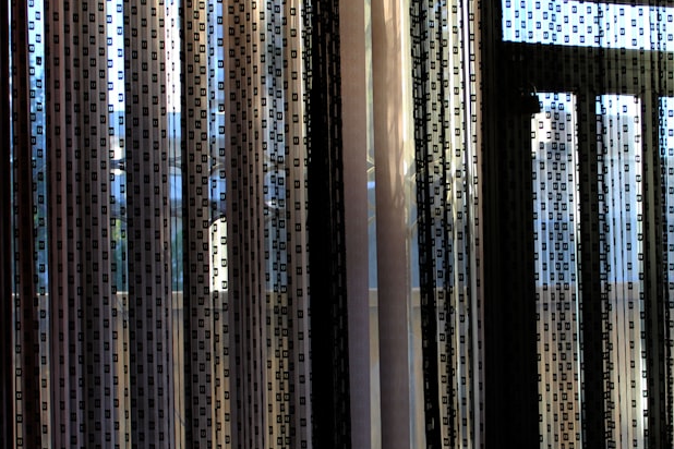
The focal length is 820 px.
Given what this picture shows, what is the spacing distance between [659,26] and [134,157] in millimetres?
1493

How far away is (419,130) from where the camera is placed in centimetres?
209

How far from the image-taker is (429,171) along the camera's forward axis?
2091 mm

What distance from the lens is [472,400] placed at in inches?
82.0

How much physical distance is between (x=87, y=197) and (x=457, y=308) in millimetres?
944

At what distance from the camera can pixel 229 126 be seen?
205 cm

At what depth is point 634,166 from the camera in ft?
7.49

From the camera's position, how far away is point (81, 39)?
6.56 ft

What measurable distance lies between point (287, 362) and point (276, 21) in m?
0.85

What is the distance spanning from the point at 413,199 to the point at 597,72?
0.66 meters

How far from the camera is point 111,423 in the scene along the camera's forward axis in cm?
193

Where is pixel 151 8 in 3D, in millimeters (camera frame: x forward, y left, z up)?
(2038, 443, 518)

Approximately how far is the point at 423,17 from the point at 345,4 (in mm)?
205

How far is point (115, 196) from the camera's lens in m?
1.99

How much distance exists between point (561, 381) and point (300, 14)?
3.90ft

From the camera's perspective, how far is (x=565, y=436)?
2.17 metres

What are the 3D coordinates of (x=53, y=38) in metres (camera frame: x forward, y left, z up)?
(1.98, 0.65, 0.43)

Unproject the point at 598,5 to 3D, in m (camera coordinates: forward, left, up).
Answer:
(2.28, -0.73, 0.61)
